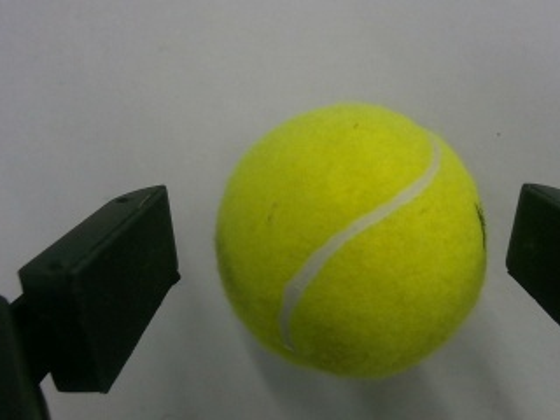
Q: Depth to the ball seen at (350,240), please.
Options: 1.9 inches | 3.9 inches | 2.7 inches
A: 2.7 inches
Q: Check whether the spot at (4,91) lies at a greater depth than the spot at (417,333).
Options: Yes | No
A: Yes
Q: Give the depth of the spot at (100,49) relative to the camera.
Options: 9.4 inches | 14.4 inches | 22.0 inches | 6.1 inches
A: 6.1 inches
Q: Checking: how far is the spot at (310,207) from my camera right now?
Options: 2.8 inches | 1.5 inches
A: 2.8 inches
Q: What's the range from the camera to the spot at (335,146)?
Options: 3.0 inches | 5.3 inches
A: 3.0 inches
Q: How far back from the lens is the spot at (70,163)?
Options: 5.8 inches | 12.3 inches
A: 5.8 inches
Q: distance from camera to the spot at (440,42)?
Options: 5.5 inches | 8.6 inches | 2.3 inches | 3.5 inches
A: 5.5 inches
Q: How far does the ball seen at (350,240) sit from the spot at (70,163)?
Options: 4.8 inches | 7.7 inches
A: 4.8 inches
